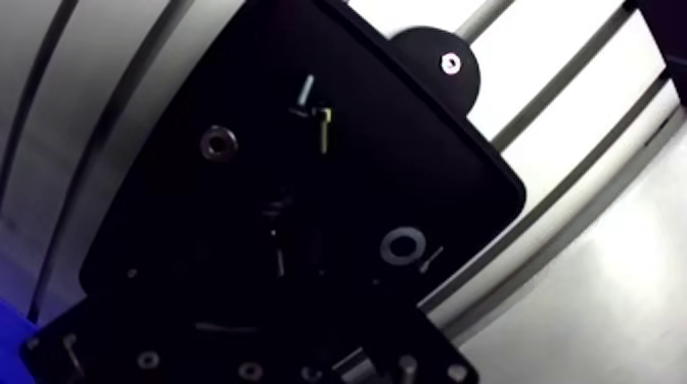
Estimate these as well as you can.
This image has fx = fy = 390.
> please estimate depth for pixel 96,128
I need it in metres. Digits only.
0.161
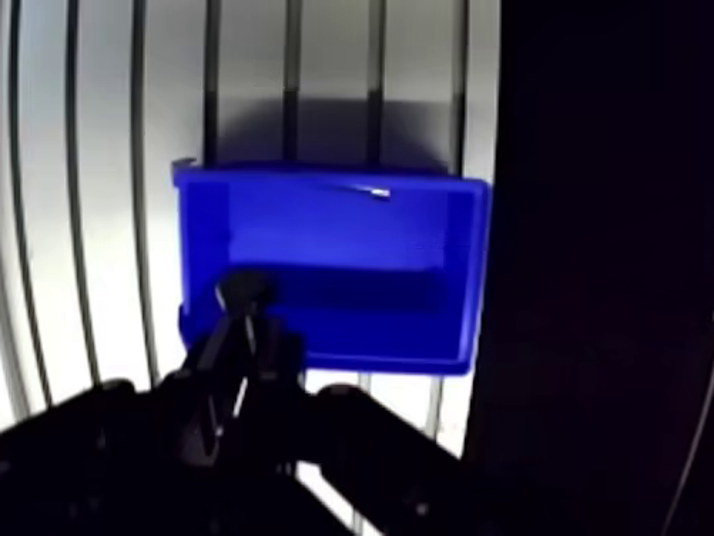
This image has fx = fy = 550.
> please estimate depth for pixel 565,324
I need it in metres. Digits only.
1.303
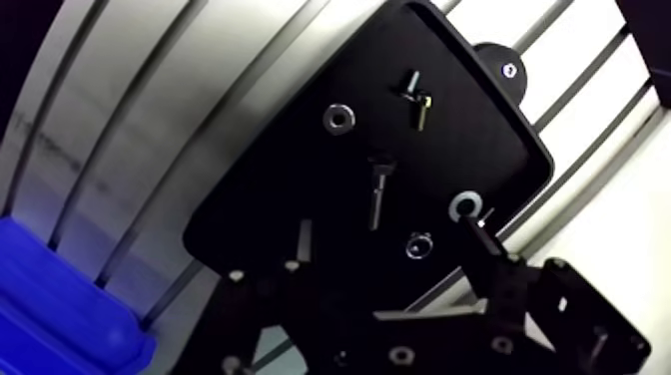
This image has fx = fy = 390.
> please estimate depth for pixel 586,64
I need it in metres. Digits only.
0.197
